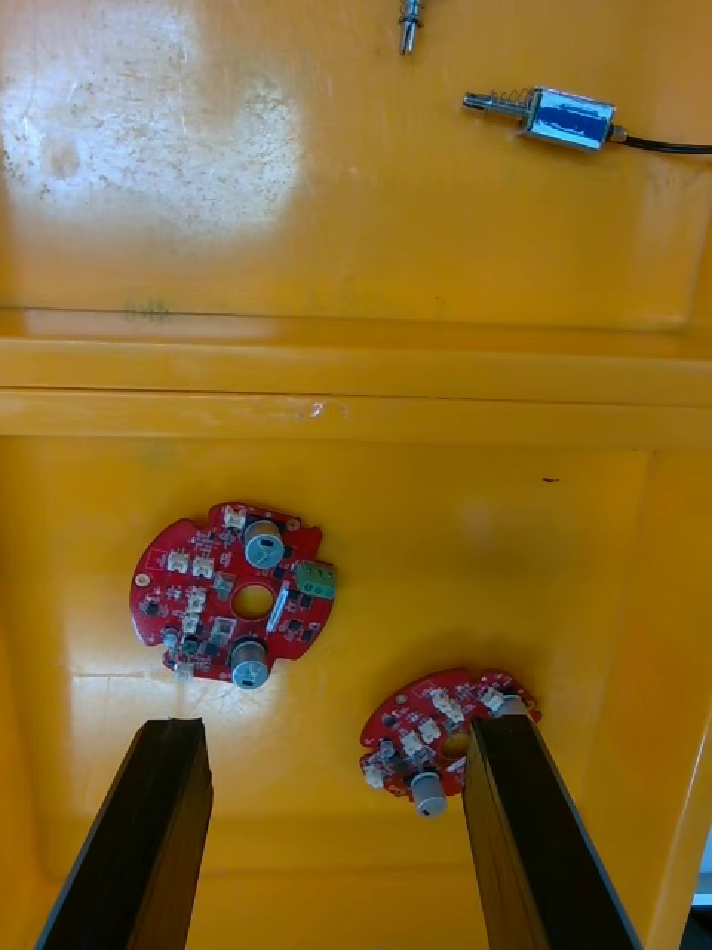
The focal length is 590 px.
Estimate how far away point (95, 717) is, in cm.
29.1
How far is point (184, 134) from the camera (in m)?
0.217
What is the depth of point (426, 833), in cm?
32.8
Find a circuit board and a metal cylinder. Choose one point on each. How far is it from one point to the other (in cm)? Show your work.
Circuit board: at (189, 588), depth ≈ 25.7 cm
Metal cylinder: at (429, 796), depth ≈ 29.3 cm
Difference in the image plane ≈ 15.9 cm
Depth difference = 29.3 - 25.7 = 3.6 cm
Distance = √(difference in the image plane² + depth difference²) = √(15.9² + 3.6²) = 16.3 cm
